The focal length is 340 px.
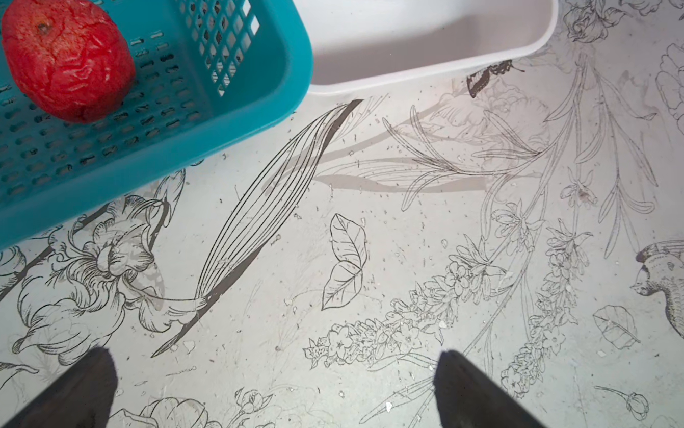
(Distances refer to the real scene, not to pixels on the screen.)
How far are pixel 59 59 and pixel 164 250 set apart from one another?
4.85 inches

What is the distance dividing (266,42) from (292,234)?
132 mm

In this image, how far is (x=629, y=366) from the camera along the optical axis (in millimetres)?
355

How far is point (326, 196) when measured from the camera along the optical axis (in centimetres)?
26.5

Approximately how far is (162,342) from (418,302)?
0.613 feet

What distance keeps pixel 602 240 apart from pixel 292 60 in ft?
1.10

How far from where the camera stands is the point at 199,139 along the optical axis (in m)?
0.13

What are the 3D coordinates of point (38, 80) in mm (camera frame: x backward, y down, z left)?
(-146, -64, 158)

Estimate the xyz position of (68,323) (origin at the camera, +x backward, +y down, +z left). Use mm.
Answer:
(-193, 65, 171)

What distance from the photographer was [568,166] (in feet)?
1.17

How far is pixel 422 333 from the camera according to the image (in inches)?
11.24

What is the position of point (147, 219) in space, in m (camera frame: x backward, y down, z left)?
(-0.214, 0.004, 0.133)

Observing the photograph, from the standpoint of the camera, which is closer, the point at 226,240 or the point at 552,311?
the point at 226,240

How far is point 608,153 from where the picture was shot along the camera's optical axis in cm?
37.6

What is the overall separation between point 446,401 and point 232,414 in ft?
0.58

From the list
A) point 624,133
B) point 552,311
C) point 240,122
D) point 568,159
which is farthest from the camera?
point 624,133

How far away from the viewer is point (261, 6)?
0.15m

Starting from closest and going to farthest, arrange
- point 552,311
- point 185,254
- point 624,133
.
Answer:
point 185,254
point 552,311
point 624,133

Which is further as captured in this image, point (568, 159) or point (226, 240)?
point (568, 159)

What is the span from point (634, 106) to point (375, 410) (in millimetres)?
374

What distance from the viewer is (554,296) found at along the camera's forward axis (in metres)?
0.34

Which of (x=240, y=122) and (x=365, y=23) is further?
(x=365, y=23)

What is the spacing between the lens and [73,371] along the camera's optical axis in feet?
0.25
